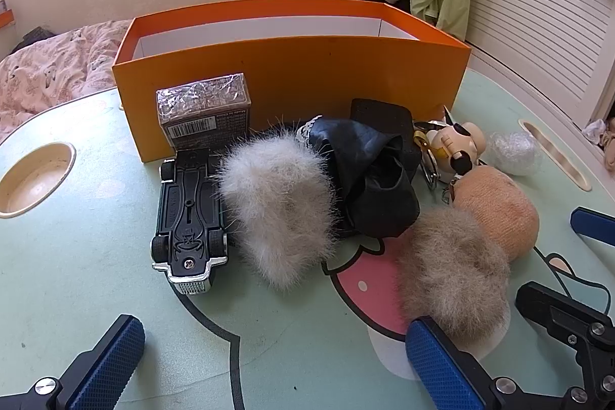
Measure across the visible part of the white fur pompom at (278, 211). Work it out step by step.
True size ≈ 4.0 cm
Edge pixels: (230, 225), (334, 196)
Size in pixels = √((334 - 230)² + (225 - 196)²) = 108 px
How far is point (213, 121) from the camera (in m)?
0.127
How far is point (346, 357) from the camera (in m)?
0.108
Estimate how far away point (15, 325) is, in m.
0.107
